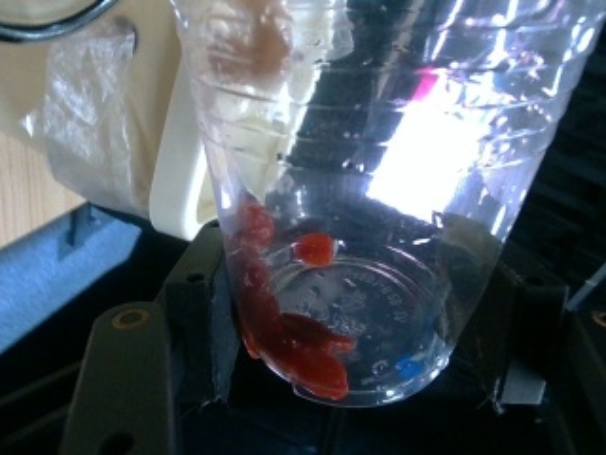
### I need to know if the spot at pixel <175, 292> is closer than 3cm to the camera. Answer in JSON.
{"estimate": false}

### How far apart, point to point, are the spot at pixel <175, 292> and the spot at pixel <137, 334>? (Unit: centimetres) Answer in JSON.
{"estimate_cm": 1.0}

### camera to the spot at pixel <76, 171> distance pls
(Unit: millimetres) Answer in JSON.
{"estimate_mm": 155}

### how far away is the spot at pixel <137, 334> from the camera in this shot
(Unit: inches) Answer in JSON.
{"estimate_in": 2.5}

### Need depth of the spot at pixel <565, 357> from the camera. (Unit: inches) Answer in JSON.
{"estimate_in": 2.6}

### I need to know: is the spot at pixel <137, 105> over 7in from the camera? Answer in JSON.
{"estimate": false}

